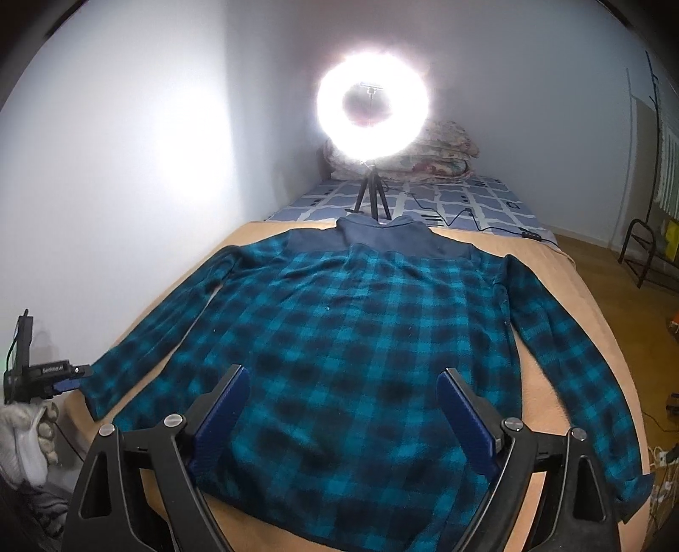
The tan blanket at pixel x=536, y=388 sits 0.26 meters from the camera.
Point x=225, y=388 sits 0.09 meters from the camera.
Point x=413, y=154 sits 1.01 meters from the camera.
Point x=411, y=101 sits 0.54 meters from the camera.
